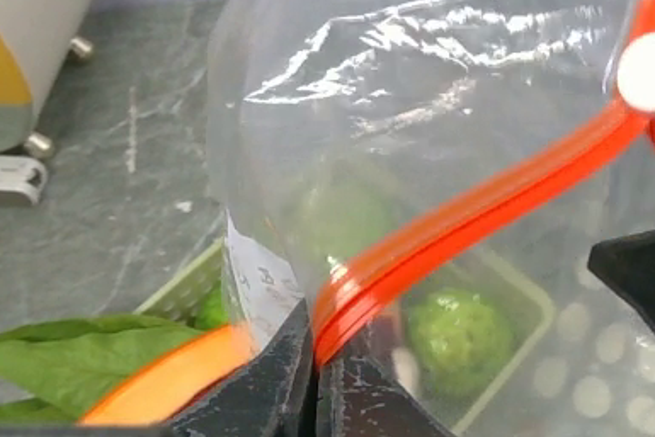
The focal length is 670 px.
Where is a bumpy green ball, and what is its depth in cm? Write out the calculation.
Location: (461, 335)
Edge pixels: (418, 358), (507, 319)
Span in the image = sqrt((507 - 418)^2 + (358 - 319)^2) = 97 px
True span ≈ 6.8 cm
Distance from the camera = focal length * true span / span in the image = 670 * 6.8 / 97 = 47.0 cm
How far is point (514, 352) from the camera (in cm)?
45.1
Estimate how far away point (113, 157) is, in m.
0.610
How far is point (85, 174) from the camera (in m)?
0.601
